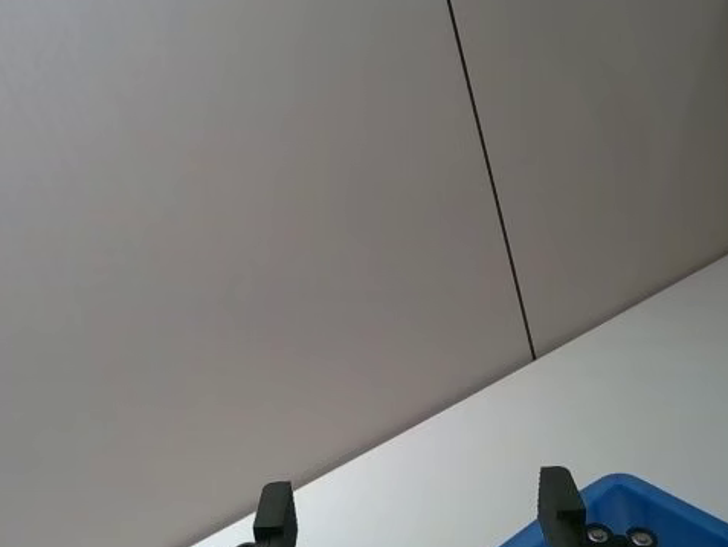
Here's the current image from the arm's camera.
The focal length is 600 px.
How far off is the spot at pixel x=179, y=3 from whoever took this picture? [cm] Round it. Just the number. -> 46
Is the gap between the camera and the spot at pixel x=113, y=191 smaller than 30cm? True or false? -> False
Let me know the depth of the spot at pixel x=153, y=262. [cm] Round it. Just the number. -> 47
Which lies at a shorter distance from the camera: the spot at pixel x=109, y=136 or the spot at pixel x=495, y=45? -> spot at pixel x=109, y=136
